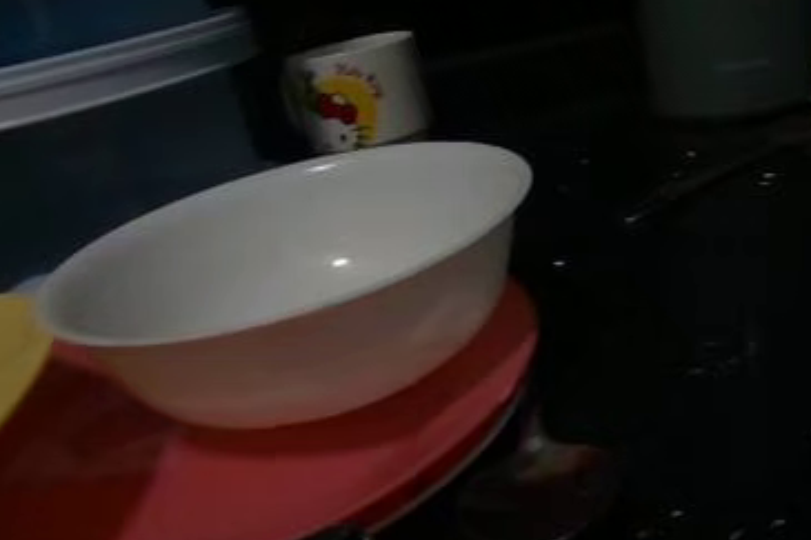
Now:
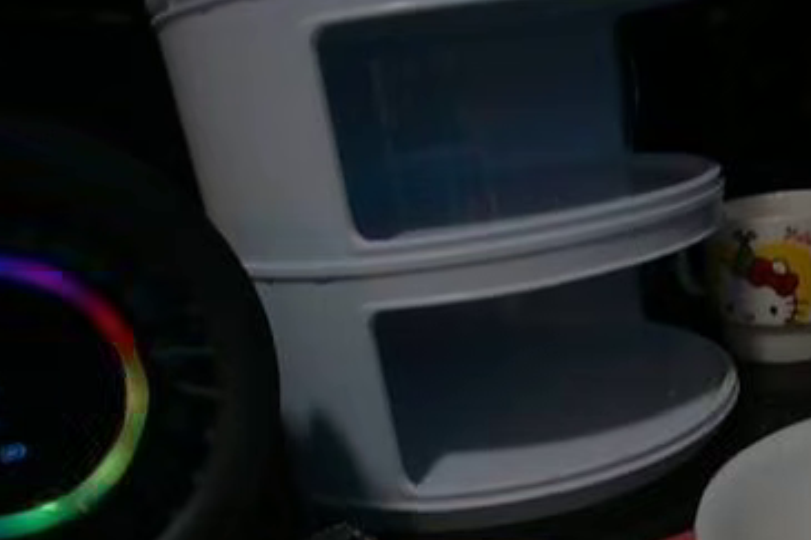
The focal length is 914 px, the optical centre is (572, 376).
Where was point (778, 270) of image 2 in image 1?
[338, 102]
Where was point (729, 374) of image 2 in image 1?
hidden
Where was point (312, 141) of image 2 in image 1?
out of view
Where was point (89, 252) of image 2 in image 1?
out of view
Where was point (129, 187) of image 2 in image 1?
out of view
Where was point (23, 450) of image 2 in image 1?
out of view
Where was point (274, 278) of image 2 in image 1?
out of view
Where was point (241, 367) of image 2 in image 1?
out of view
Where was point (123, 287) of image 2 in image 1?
out of view
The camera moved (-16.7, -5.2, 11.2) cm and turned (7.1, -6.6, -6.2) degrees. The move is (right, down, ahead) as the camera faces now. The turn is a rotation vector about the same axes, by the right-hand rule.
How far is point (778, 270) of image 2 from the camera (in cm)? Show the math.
In image 1: (338, 102)
Lens distortion: small
With the camera's turn undone = (338, 102) rotated by (-7.1, 6.6, 6.2) degrees = (476, 209)
Disparity in x = 476 - 778 = -302 px
Pixels from centre = 476 - 572 = -96 px
Depth = (focal length * move right - pixels from centre * move ahead) / disparity = (914 * (-16.7) - (-96) * 11.2) / (-302) = (-15263.8 - (-1075.2)) / (-302) = -14188.6 / (-302) = 47.0 cm
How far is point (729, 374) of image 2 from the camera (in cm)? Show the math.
In image 1: hidden, so can't triangulate
Depth by eye ~ 43.8 cm
